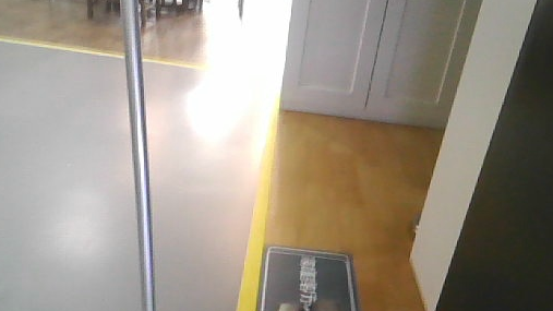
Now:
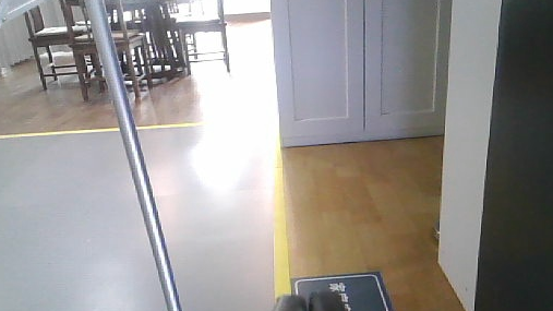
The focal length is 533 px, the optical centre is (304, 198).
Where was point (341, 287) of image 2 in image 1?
[312, 261]
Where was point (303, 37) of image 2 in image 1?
[324, 2]
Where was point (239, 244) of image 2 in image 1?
[219, 200]
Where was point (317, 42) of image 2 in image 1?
[337, 9]
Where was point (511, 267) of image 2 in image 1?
[480, 282]
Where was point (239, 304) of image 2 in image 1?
[208, 261]
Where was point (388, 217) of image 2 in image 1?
[371, 202]
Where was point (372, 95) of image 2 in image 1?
[380, 75]
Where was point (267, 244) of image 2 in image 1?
[247, 206]
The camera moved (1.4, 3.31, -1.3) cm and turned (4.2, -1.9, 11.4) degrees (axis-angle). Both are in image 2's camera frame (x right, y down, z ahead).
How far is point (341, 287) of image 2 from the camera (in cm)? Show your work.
Match in image 1: (312, 261)
Lens distortion: small
Corrected for the turn = (312, 261) rotated by (-4.2, 1.9, -11.4) degrees = (346, 296)
Disparity in y = 296 - 287 = 9 px, too small to triangulate
Estimated depth: about 176.0 cm
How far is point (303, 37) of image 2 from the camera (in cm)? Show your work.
Match in image 1: (324, 2)
Lens distortion: small
Corrected for the turn = (324, 2) rotated by (-4.2, 1.9, -11.4) degrees = (306, 43)
Disparity in y = 43 - 37 = 6 px, too small to triangulate
Estimated depth: about 273.2 cm
